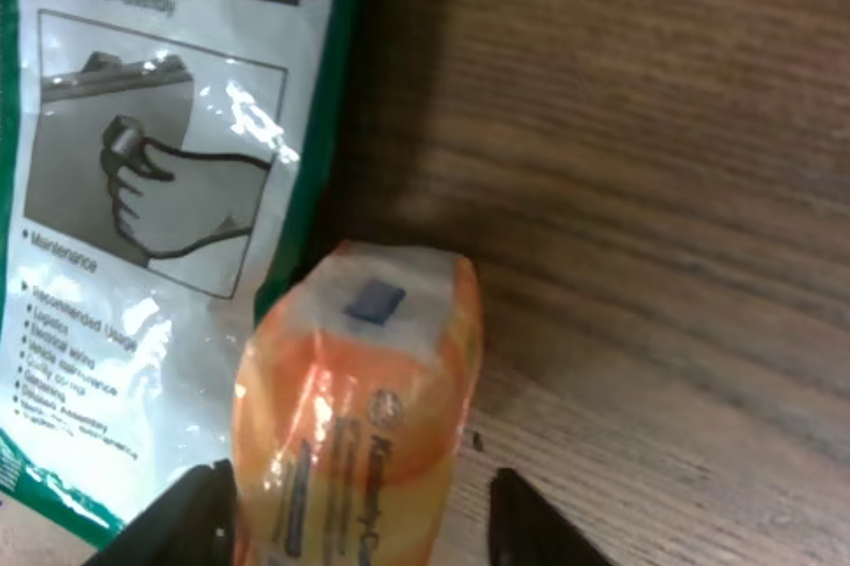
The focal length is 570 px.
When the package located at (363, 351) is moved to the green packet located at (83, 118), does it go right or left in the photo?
left

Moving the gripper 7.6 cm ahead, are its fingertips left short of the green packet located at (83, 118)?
no

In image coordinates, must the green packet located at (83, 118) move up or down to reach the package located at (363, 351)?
down

